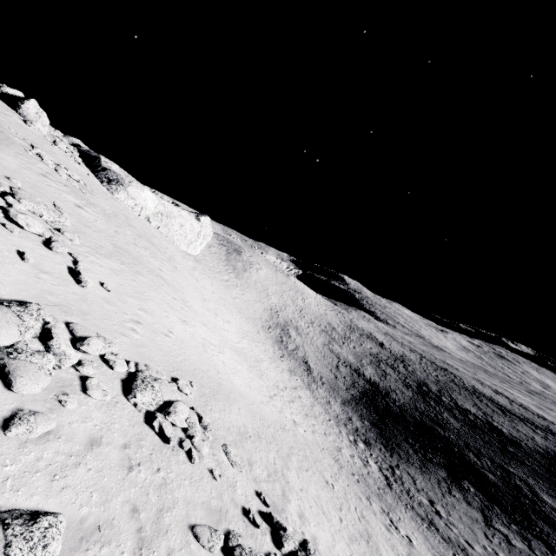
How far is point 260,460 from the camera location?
563 inches

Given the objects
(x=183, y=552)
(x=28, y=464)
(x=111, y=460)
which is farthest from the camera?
(x=111, y=460)

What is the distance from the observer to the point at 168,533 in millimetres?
6758

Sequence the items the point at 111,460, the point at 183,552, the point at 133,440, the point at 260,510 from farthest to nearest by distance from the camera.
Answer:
the point at 260,510, the point at 133,440, the point at 111,460, the point at 183,552

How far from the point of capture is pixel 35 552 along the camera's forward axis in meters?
4.46

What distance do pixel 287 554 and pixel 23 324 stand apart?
11.2 m

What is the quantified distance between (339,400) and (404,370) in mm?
31070

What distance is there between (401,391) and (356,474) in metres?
35.0

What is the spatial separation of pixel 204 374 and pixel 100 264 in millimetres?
9336

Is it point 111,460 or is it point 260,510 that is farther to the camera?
point 260,510

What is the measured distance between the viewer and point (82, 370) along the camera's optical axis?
9.09m

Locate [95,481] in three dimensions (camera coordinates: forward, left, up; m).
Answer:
(6.54, 4.28, -4.79)

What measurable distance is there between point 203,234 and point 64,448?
164 feet

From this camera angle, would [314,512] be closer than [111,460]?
No

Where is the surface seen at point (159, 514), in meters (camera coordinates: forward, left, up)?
(7.04, 3.00, -5.99)

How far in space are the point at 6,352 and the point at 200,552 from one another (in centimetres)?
722

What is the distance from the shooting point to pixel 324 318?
78375 millimetres

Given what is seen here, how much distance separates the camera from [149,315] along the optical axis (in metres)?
17.4

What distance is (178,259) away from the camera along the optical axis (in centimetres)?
4172

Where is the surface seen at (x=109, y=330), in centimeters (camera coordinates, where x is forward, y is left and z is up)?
(1252, 761, -237)

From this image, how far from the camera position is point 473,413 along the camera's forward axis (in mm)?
56250

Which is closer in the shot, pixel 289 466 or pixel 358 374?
pixel 289 466

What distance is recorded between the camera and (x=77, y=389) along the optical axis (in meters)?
8.44
